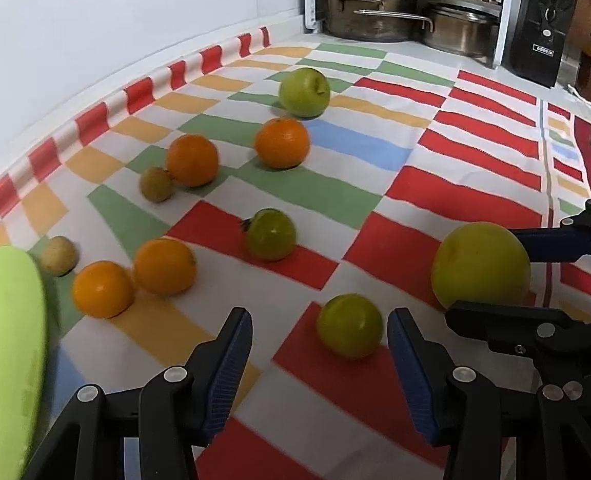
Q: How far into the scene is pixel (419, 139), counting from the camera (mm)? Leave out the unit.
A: 256
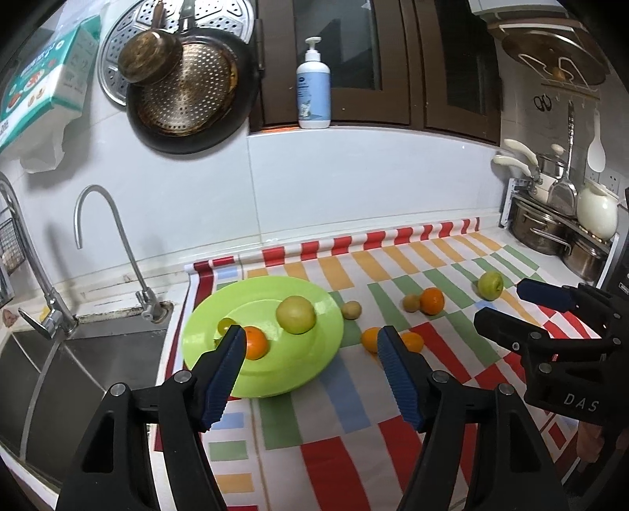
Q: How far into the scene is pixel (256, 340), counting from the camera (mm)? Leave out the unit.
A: 270
